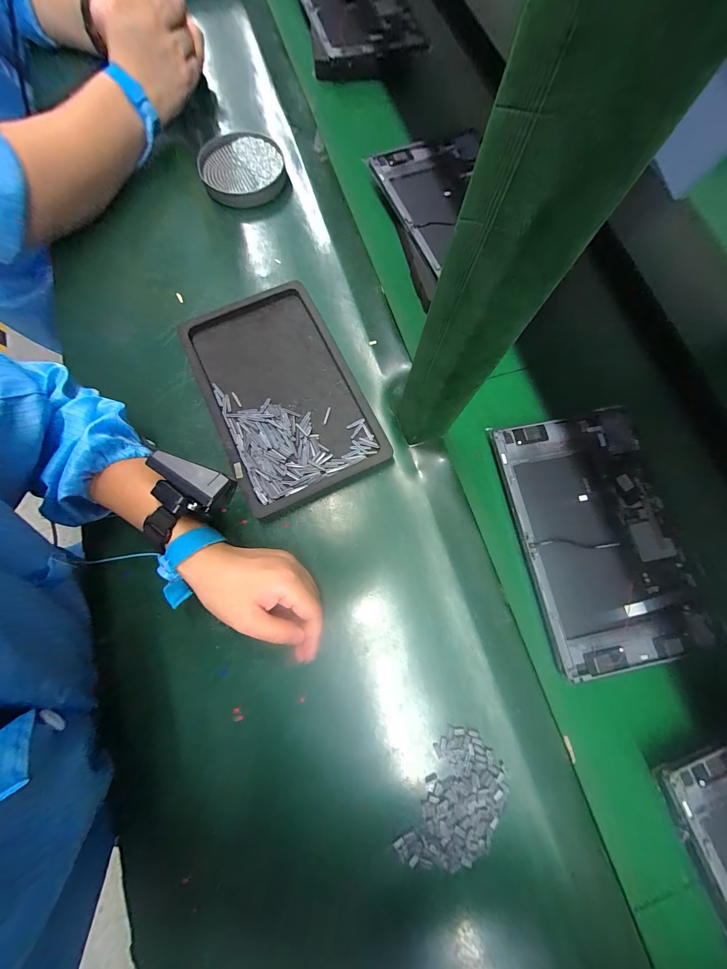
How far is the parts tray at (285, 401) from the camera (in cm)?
35.2
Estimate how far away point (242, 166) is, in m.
0.419
